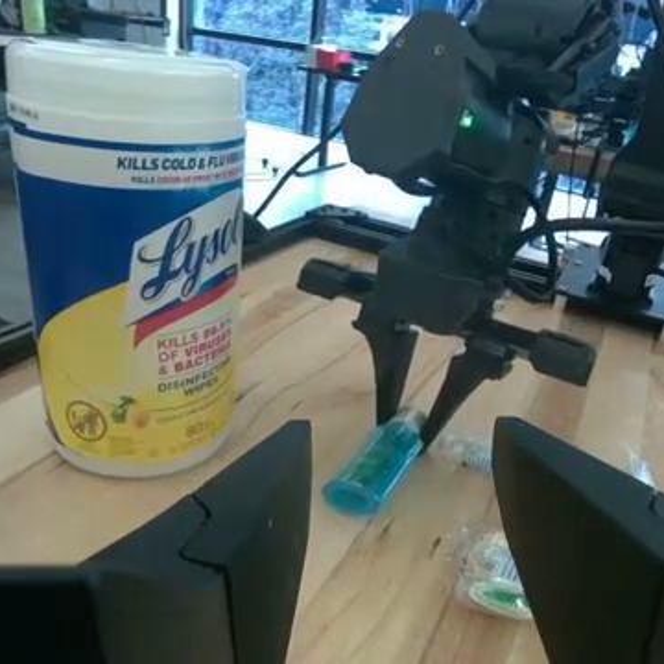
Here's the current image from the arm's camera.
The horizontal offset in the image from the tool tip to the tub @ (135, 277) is 11.0 centimeters to the left.
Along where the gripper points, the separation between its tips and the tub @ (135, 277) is 16.7 centimeters.
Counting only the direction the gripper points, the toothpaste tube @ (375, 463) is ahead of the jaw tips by 19.4 centimeters.
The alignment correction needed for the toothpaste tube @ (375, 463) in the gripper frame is 0.1 centimeters to the right and 12.5 centimeters down.
